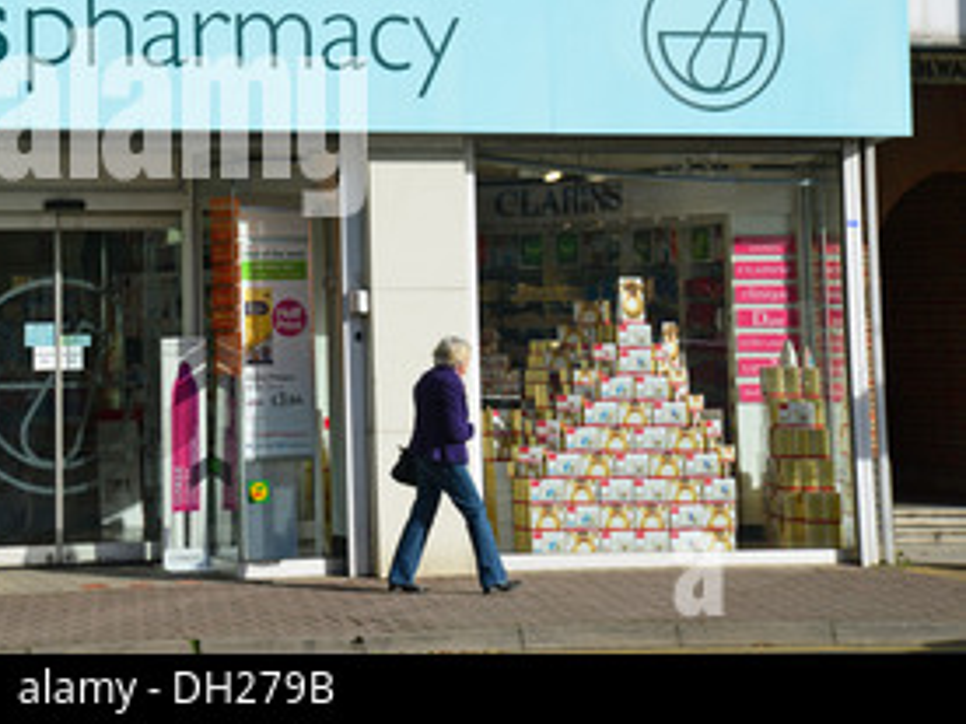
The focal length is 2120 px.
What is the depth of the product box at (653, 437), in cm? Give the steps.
Edge pixels: (627, 435), (677, 439)
Real size ≈ 38.5 cm
Apparent size = √((677 - 627)² + (439 - 435)²) = 50 px
Distance = focal length · real size / apparent size = 2120 · 38.5 / 50 = 1632.4 cm
